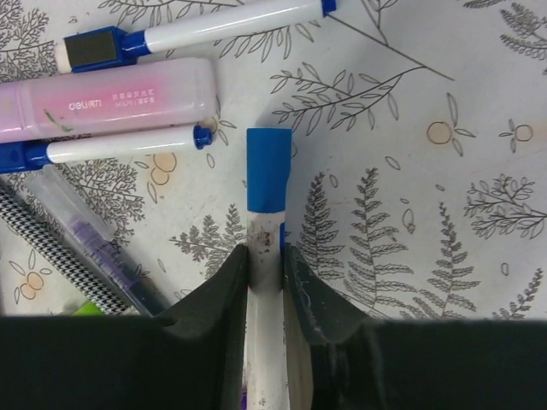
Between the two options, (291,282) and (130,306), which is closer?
(291,282)

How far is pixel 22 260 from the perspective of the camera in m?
0.180

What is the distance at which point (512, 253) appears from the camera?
13.7 centimetres

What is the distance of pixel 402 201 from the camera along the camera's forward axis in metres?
0.141

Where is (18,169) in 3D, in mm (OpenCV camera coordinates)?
(-111, -15, 158)

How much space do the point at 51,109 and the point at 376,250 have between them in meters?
0.139

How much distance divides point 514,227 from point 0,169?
0.210 metres

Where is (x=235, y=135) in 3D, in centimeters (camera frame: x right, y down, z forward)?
(-1.5, -2.8, 14.8)

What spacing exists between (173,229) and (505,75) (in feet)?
0.457

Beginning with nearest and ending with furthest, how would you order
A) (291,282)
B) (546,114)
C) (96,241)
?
(291,282) < (546,114) < (96,241)

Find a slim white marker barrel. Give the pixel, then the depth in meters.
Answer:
[265,247], 0.138 meters

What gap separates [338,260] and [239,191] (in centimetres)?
4.9

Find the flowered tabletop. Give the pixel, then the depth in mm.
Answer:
(458,102), 131 mm

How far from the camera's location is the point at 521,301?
139 mm

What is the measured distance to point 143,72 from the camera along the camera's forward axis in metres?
0.138

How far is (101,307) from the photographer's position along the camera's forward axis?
16.9 centimetres

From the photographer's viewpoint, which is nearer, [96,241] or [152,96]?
[152,96]

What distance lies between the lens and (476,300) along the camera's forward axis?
0.467ft

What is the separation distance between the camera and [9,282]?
0.184 meters
